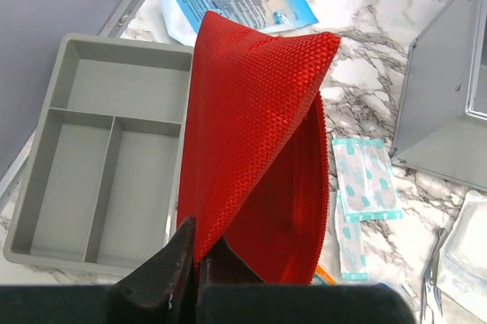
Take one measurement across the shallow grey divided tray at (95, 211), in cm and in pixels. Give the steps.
Real size ≈ 23.8 cm
Edges: (85, 271), (112, 39)
Apparent size = √((112 - 85)² + (271 - 39)²) = 234 px
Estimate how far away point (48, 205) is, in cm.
34.9
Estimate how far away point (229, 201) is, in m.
0.11
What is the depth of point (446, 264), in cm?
34.1
